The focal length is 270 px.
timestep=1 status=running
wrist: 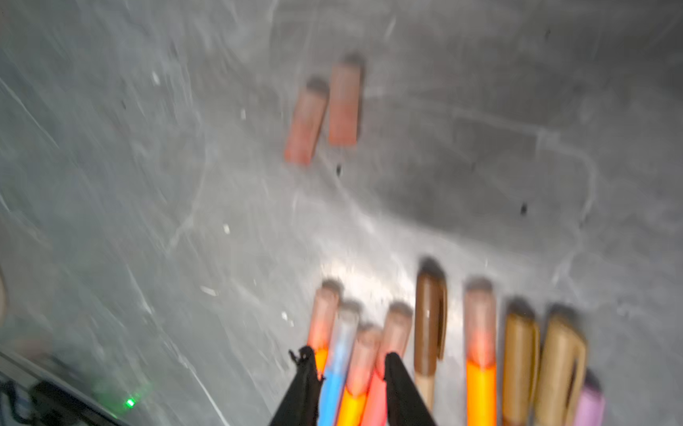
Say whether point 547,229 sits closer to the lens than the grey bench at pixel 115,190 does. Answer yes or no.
Yes
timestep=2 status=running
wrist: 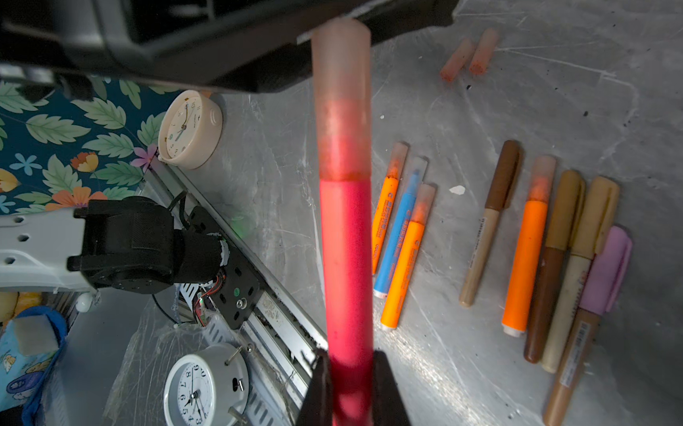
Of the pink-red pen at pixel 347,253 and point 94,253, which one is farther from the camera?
point 94,253
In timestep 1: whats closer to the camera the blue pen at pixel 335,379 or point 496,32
point 496,32
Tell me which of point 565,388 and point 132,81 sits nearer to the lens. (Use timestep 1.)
point 565,388
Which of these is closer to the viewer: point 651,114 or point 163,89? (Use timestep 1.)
point 651,114
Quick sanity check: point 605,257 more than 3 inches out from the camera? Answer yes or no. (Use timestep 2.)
Yes
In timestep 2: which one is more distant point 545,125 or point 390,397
point 545,125
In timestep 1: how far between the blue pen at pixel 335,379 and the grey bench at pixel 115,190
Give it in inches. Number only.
8.4
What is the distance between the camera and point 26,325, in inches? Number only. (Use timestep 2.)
21.3
